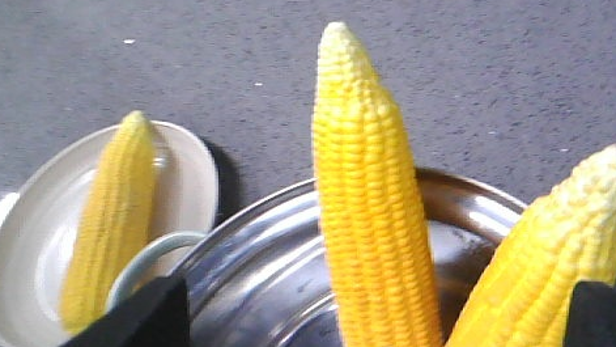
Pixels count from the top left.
### What's the approach distance from the fingertips to the corn @ (374, 229)? Report lengths in centimetres.
Around 13.2 centimetres to go.

